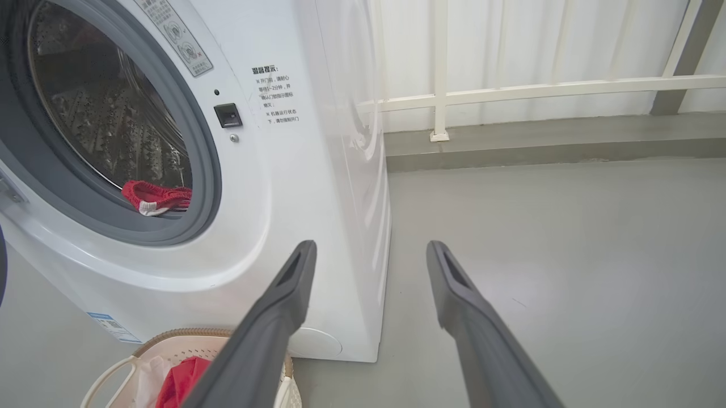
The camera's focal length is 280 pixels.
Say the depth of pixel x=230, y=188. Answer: It's roughly 33.1 centimetres from the lens.
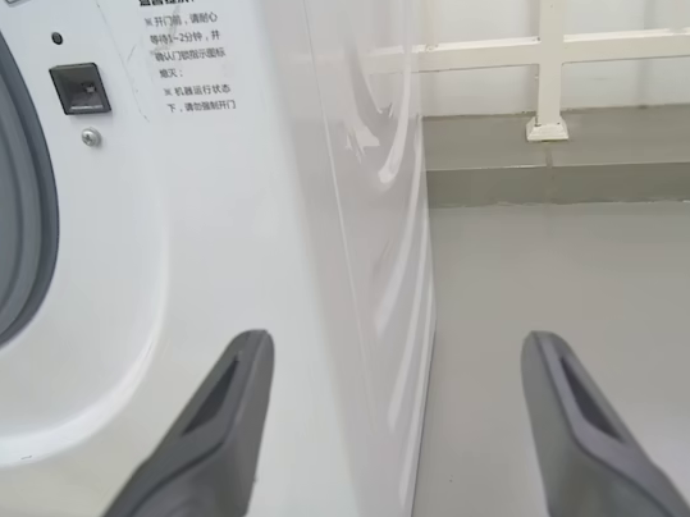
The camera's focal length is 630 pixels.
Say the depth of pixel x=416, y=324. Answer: It's roughly 65.7 centimetres from the lens.
